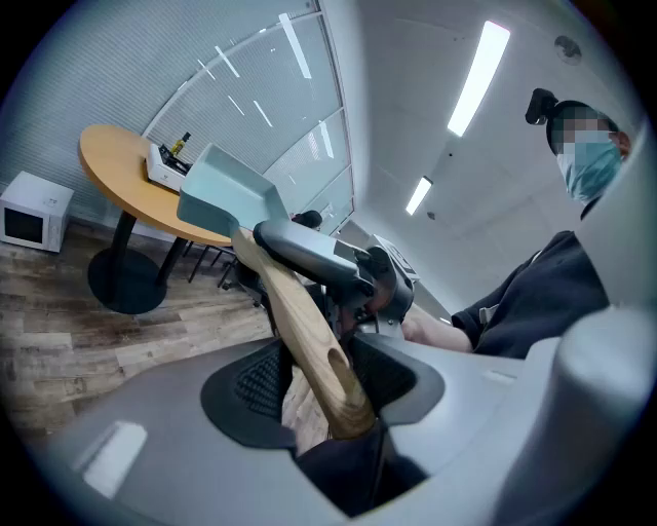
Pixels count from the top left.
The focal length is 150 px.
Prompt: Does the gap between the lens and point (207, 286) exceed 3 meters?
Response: no

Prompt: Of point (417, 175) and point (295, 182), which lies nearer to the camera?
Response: point (295, 182)

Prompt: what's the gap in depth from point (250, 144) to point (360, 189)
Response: ~2.18 meters

